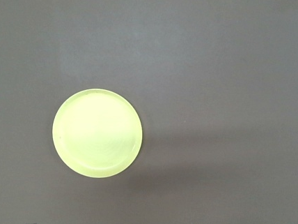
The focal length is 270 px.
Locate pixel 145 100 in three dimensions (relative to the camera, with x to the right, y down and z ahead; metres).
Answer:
(-0.009, -0.024, 0.561)

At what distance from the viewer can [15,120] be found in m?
0.562

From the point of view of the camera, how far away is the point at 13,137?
22.24 inches

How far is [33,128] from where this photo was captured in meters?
0.564

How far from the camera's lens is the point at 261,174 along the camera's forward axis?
1.882ft

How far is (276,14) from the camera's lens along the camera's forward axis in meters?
0.549

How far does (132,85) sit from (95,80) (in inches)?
3.07

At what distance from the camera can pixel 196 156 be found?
1.870 feet

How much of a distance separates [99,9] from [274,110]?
1.343ft

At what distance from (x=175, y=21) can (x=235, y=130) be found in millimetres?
251

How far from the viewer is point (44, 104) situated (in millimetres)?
560

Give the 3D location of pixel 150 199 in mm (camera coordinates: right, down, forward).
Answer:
(4, 192, 577)

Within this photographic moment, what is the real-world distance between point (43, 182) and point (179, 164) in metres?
0.302

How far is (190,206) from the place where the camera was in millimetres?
578

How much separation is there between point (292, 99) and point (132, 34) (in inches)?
13.80

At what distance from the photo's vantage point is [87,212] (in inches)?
22.80

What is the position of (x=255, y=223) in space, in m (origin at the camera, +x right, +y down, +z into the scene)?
(0.235, 0.245, 0.582)

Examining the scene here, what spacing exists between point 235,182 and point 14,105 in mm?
499
